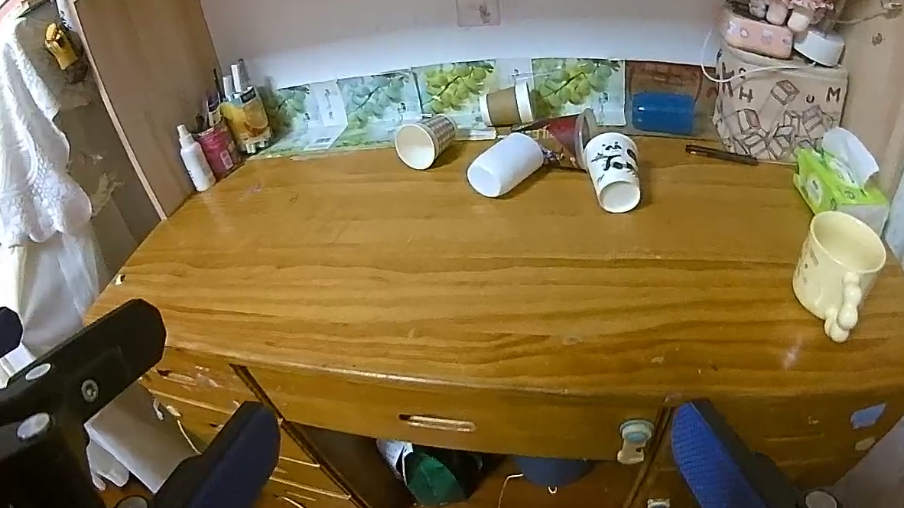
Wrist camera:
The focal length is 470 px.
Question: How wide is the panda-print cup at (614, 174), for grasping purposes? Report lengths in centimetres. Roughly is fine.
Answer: 6 centimetres

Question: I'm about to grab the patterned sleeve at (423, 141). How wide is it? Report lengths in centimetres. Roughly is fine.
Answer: 9 centimetres

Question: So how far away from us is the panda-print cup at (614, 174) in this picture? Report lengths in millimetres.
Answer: 523 millimetres

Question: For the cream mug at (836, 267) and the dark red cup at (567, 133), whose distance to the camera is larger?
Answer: the dark red cup

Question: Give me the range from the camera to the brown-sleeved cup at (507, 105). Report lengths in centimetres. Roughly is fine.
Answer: 72 centimetres

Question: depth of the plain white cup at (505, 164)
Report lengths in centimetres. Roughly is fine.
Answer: 58 centimetres

